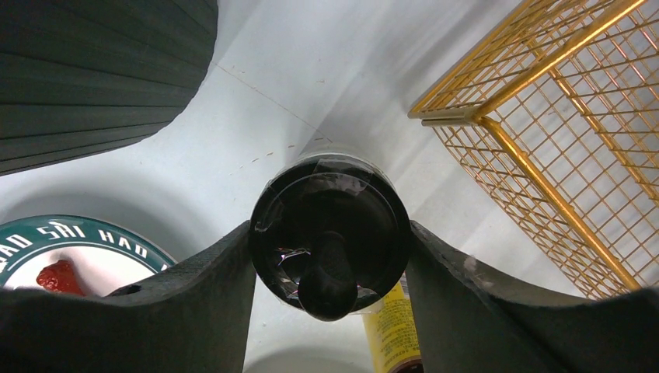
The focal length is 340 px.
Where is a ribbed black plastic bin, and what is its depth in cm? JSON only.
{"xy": [106, 58], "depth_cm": 11.6}
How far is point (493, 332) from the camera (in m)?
0.06
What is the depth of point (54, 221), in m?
0.21
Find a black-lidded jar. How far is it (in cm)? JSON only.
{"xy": [330, 232], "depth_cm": 11.9}
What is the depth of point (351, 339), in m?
0.25
